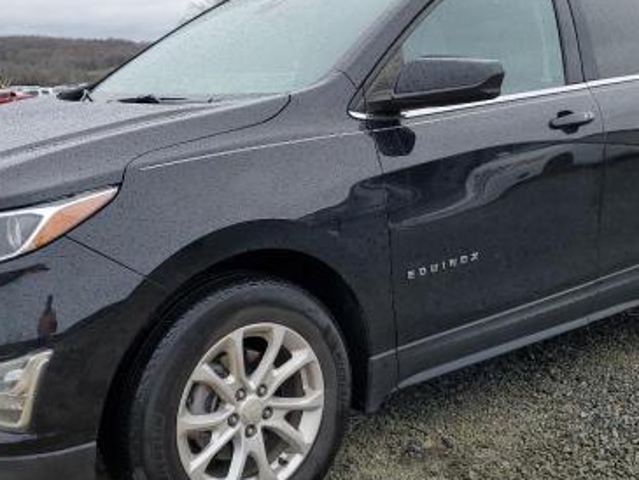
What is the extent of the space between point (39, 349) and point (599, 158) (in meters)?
2.30

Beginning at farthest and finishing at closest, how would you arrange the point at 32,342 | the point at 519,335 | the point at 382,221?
the point at 519,335 → the point at 382,221 → the point at 32,342

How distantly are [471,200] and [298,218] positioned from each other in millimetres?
731

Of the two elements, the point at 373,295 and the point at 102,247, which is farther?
the point at 373,295

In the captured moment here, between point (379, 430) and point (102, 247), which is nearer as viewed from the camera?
point (102, 247)

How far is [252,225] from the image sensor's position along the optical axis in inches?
101

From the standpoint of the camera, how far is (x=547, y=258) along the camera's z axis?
3415mm

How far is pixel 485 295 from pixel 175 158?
50.0 inches

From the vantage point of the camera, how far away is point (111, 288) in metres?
2.33

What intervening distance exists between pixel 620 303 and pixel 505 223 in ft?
3.04

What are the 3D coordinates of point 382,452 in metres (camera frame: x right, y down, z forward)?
(0.23, 0.77, 3.28)

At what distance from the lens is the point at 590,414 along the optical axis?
3582 millimetres

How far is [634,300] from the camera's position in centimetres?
392

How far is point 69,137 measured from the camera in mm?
2627

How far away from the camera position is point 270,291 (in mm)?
2638

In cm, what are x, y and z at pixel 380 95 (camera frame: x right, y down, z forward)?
(20, -46, 295)

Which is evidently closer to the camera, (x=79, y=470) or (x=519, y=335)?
(x=79, y=470)

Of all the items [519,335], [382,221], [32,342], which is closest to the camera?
[32,342]

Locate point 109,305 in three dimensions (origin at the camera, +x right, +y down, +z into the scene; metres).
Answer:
(-0.54, 0.17, 2.33)

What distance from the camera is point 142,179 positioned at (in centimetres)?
245

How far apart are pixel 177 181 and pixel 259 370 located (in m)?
0.60

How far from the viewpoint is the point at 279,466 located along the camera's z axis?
2.75m

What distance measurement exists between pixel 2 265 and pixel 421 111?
1.46 m
